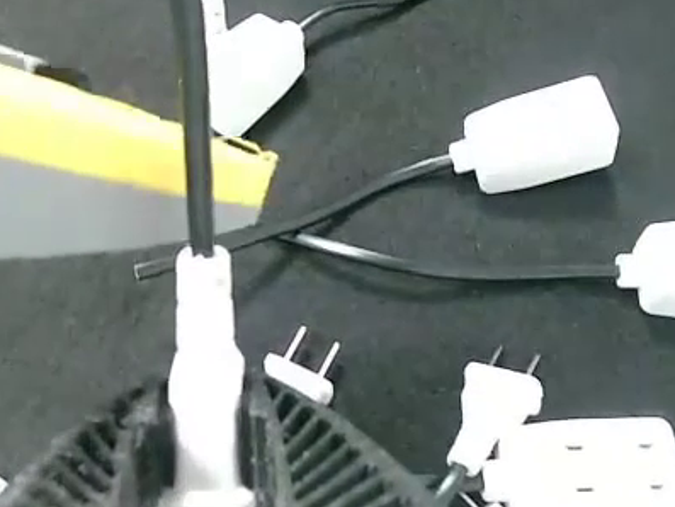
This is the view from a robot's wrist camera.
### depth from camera for the white two-prong plug located at column 204, row 385
[cm] Roughly is fine. Format: JSON
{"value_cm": 12}

### In this picture, how far from the camera is the spot at column 347, row 56, in cm? Roughly is fine. Format: JSON
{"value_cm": 34}

### Depth ordering question: the spot at column 9, row 267 in front of the spot at column 371, row 444 relative to the camera? Format: JSON
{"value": false}

